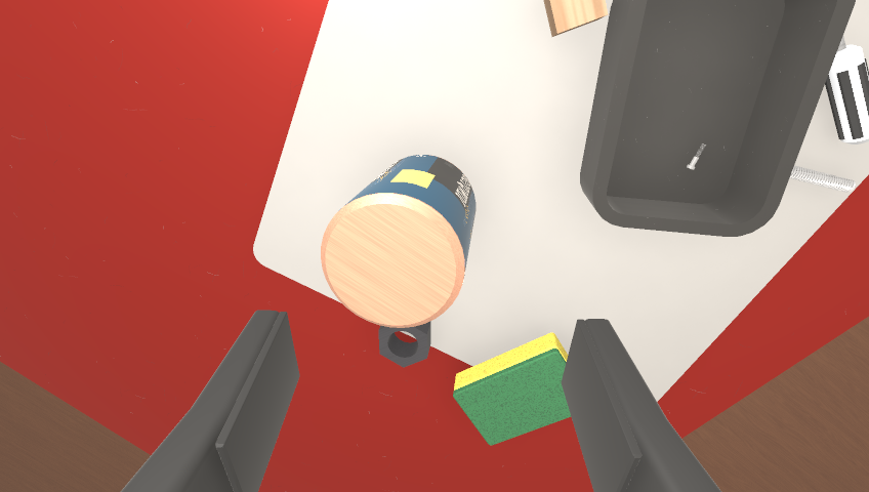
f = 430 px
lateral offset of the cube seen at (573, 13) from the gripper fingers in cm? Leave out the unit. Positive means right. +7.4
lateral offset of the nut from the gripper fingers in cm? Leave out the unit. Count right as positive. -2.5
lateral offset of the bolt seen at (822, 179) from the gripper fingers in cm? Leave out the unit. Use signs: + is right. +23.4
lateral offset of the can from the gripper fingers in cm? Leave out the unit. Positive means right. -1.6
